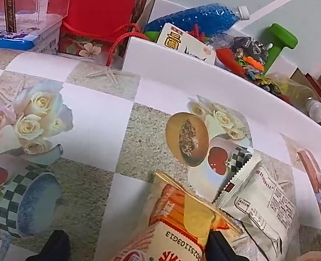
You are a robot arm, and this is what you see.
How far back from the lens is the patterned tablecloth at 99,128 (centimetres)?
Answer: Roughly 16.6 centimetres.
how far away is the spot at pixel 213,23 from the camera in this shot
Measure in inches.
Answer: Close to 16.9 inches.
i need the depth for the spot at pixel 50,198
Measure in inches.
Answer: The camera is 4.8 inches from the spot at pixel 50,198.
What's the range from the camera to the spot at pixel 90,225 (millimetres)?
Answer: Estimated at 121 millimetres.
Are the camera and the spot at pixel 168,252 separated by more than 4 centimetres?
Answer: Yes.
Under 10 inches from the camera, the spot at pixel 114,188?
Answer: Yes.
